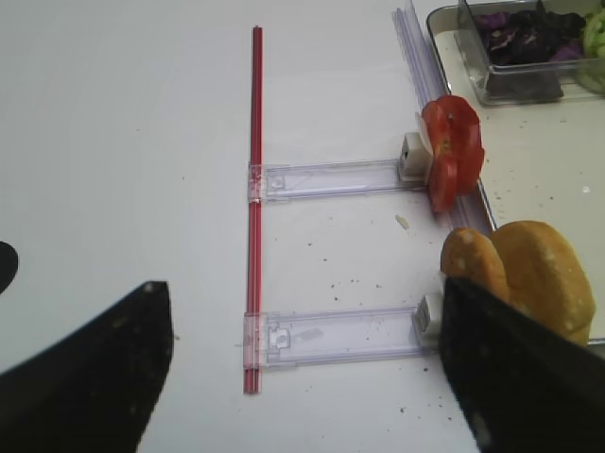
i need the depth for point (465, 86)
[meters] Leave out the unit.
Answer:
0.464
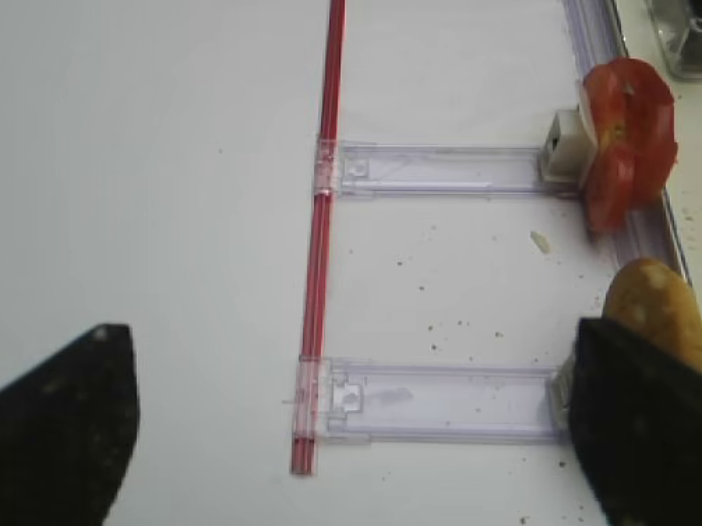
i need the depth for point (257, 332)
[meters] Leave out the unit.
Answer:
0.358
